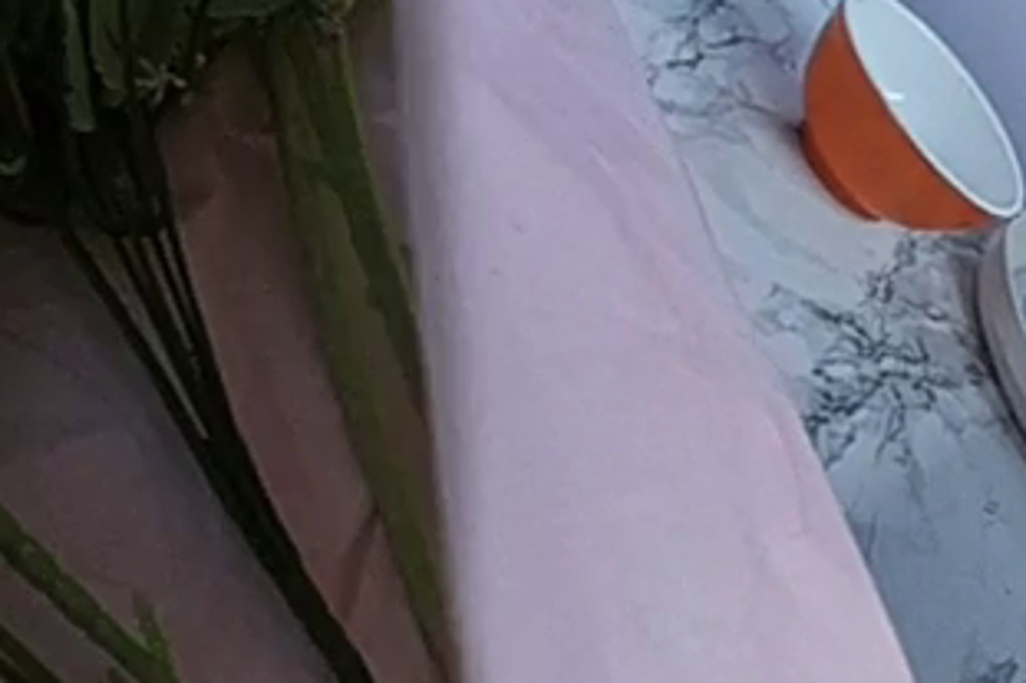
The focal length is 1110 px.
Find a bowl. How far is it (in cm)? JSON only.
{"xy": [905, 143], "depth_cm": 40.8}
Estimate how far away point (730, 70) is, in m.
0.452
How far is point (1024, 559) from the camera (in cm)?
43.7
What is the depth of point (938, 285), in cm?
49.5
